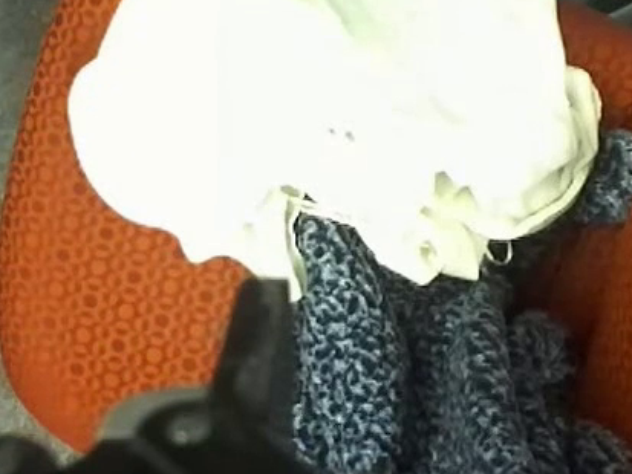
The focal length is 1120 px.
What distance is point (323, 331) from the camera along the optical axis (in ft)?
2.640

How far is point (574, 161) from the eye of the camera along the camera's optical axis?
0.786 m

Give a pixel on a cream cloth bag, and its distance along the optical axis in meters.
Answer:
[338, 64], 0.739 meters

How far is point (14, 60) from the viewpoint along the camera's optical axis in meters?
1.395

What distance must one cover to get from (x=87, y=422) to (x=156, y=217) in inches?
8.53

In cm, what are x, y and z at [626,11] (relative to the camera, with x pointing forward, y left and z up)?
(127.3, -36.1, 26.2)

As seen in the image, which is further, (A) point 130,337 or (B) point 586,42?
(A) point 130,337

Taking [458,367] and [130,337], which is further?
[130,337]

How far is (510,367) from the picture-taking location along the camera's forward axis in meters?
0.740

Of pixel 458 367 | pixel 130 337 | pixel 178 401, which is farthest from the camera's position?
pixel 130 337

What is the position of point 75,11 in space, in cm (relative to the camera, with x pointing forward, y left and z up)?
(86.0, 18.3, 17.3)

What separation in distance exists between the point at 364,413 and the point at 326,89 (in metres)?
0.221

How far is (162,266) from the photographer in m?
0.916

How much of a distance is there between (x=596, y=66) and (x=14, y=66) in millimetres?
827

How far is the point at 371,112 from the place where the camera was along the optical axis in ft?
2.398

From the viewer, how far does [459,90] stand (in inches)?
29.36

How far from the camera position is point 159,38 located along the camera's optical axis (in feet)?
2.614
